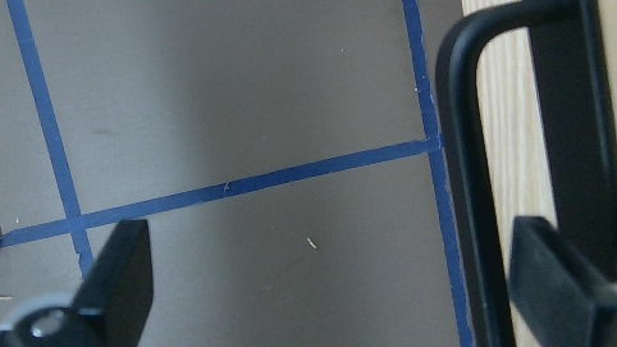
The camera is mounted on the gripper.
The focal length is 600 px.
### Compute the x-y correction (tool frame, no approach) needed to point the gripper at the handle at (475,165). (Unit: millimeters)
34 millimeters right, 23 millimeters up

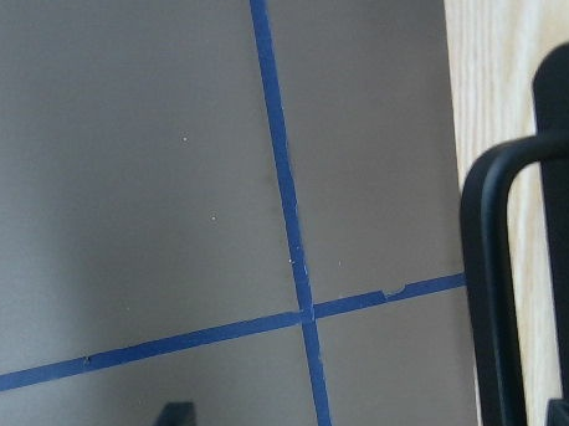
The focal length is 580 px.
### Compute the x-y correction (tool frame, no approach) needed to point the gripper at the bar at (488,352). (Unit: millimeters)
28 millimeters right, 23 millimeters up

